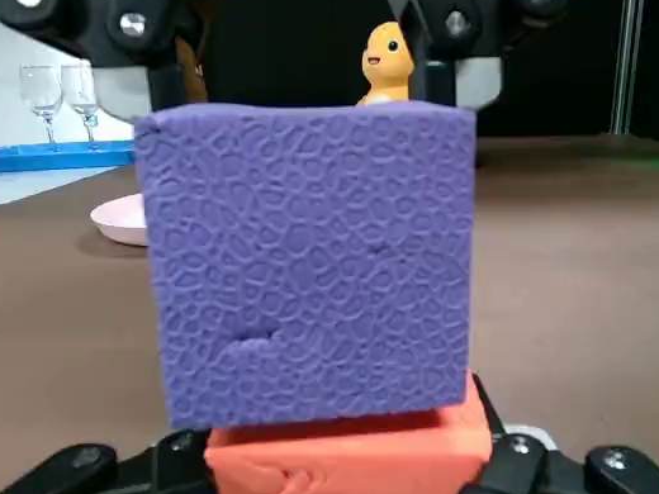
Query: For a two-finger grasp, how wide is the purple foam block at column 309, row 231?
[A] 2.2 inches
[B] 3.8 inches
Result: A
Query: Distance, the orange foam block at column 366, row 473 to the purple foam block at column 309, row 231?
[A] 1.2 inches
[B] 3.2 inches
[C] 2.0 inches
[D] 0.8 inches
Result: C
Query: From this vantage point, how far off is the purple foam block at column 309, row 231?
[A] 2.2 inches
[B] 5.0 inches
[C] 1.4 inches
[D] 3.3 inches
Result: D
